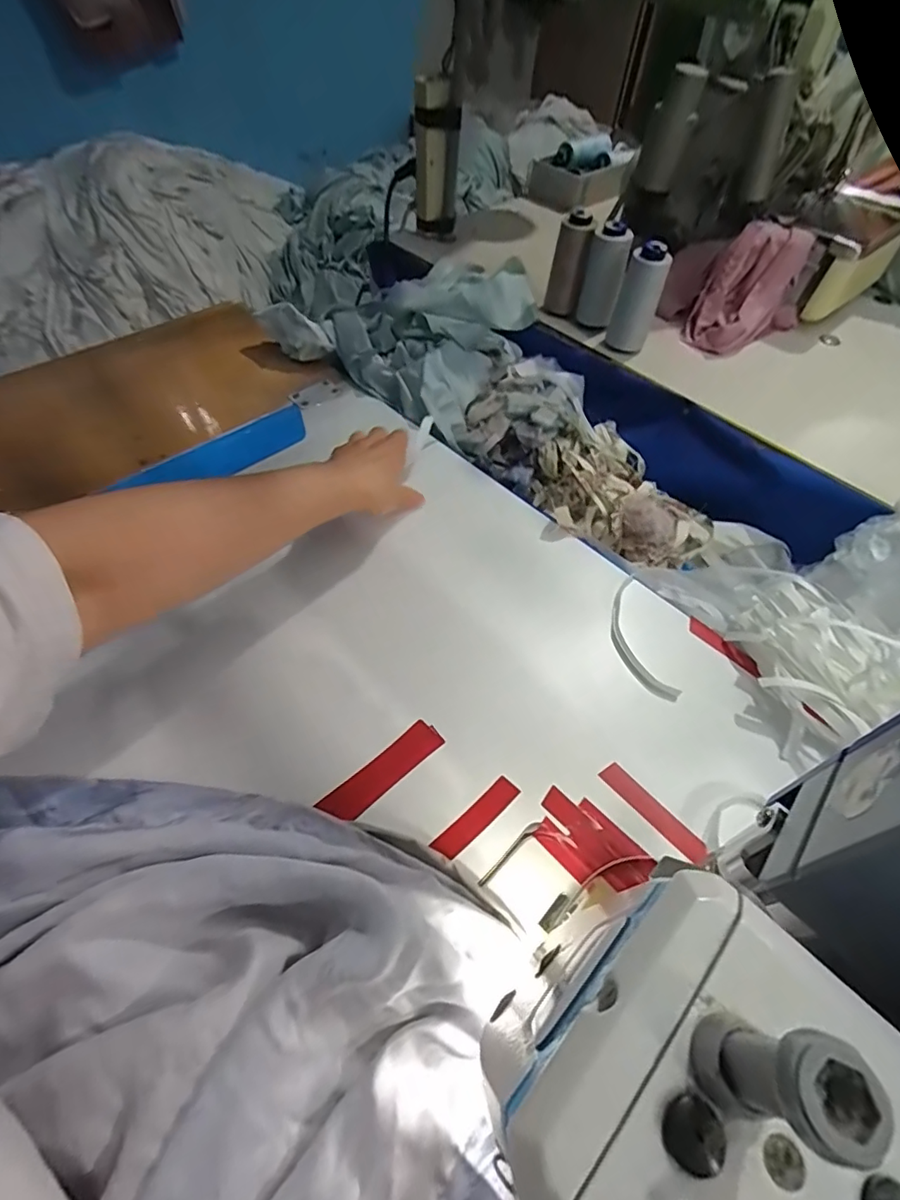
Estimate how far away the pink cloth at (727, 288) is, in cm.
65.1
